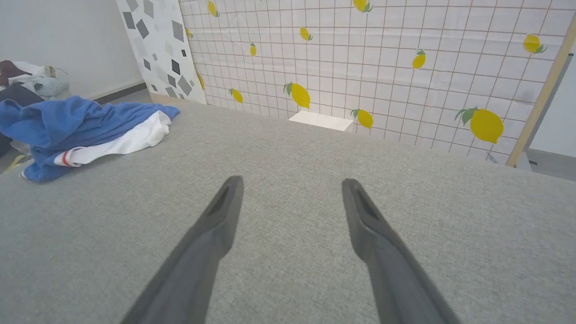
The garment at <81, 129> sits 31 centimeters from the camera.
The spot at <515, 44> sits 55 centimeters from the camera.
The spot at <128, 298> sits 17 centimeters from the camera.
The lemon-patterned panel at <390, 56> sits 71 centimeters from the camera.
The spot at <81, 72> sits 158 centimeters from the camera.
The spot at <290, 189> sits 25 centimeters from the camera.
